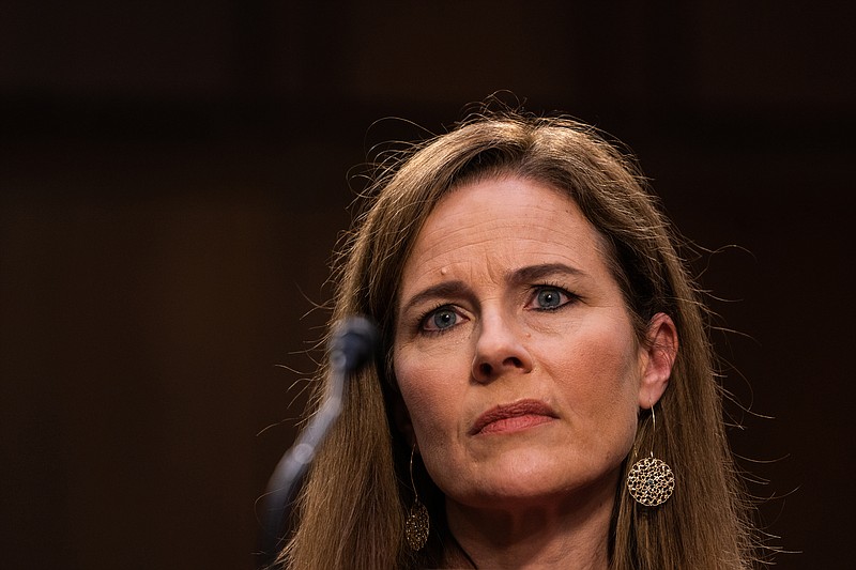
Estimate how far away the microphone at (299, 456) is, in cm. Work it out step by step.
Opposite edges: (366, 317), (260, 569)
Physical size across the view: about 15.6 cm
Size in the image = sqrt((366 - 260)^2 + (569 - 317)^2) = 273 px
Focal length: about 6500 px
Depth = focal length * physical size / size in the image = 6500 * 15.6 / 273 = 371.4 cm
